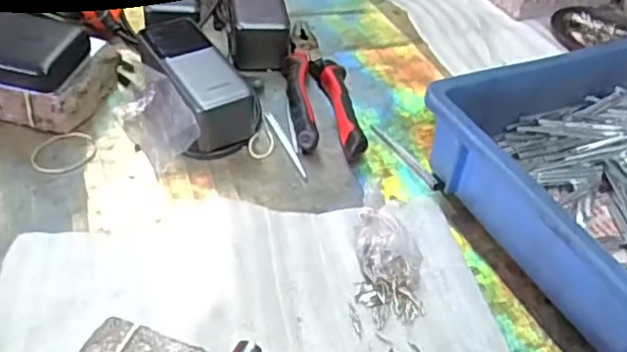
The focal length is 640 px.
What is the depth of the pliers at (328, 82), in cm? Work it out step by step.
Edges: (305, 22), (348, 163)
True size across the view ≈ 14.1 cm
Apparent size = √((348 − 305)² + (163 − 22)²) = 147 px
Depth = focal length × true size / apparent size = 640 × 14.1 / 147 = 61.4 cm
